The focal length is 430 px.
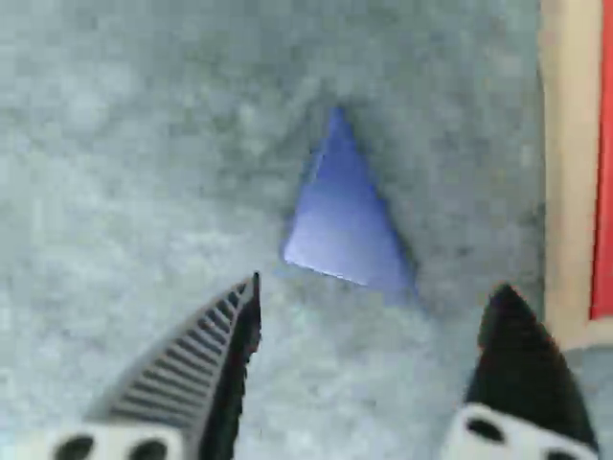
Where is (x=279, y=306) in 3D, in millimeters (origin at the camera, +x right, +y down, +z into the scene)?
(-9, 25, 149)

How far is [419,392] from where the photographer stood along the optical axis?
166 millimetres

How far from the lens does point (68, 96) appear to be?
123 mm

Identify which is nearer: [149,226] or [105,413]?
[105,413]

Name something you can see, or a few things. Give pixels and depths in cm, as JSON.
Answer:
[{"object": "purple triangle", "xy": [344, 225], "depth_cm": 13.4}]

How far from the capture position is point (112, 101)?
124 millimetres

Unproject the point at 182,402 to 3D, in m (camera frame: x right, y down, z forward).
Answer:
(-0.023, 0.032, 0.082)

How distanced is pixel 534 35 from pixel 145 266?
0.14 metres

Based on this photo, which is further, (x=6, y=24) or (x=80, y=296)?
(x=80, y=296)

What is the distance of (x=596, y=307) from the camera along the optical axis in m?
0.14

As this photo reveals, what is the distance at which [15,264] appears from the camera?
0.14 m

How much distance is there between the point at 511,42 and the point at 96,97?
4.63 inches

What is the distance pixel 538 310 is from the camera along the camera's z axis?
0.15 m

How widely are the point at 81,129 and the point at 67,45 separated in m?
0.02

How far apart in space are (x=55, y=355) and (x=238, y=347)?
0.09 metres

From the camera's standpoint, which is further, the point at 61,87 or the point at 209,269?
the point at 209,269

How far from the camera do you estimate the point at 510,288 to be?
0.382ft

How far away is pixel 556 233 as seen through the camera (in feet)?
0.44
